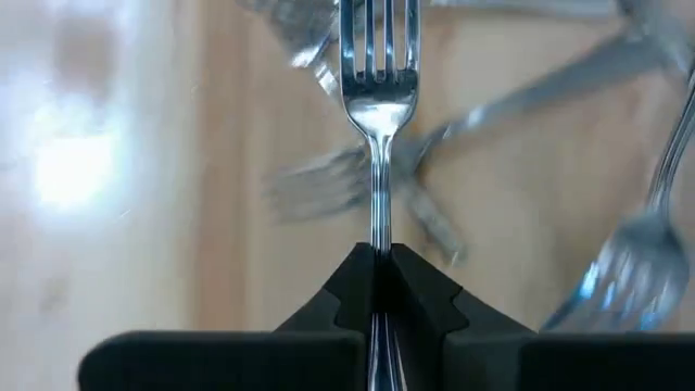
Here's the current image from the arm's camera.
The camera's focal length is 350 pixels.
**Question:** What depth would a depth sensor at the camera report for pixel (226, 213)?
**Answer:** 0.178 meters or so.

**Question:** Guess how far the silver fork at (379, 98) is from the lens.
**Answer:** 0.109 meters from the camera.

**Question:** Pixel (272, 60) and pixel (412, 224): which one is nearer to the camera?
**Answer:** Pixel (412, 224), it seems.

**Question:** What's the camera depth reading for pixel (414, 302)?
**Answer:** Estimated at 0.072 meters.

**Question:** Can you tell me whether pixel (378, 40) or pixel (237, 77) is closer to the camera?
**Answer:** It's pixel (378, 40).

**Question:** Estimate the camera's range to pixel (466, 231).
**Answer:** Pixel (466, 231) sits about 0.155 meters away.

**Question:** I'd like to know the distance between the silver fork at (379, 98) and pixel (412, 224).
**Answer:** approx 0.069 meters

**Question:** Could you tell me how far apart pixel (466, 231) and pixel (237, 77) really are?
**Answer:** They're about 0.143 meters apart.

